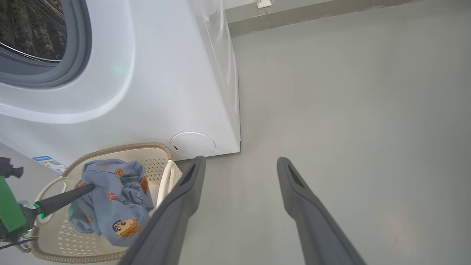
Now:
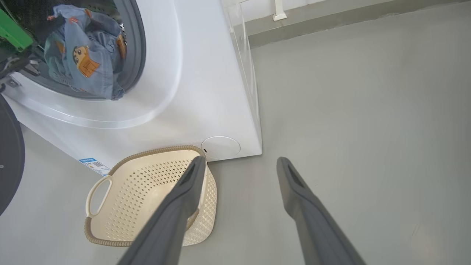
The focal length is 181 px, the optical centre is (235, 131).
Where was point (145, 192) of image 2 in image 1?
hidden
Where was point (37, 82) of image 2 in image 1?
out of view
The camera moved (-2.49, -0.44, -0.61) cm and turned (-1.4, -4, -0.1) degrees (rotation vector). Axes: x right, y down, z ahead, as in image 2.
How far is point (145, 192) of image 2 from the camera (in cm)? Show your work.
In image 1: hidden, so can't triangulate
Estimated depth ~ 50.8 cm
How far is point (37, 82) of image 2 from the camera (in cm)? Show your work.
In image 1: out of view, so can't triangulate
Estimated depth ~ 34.4 cm
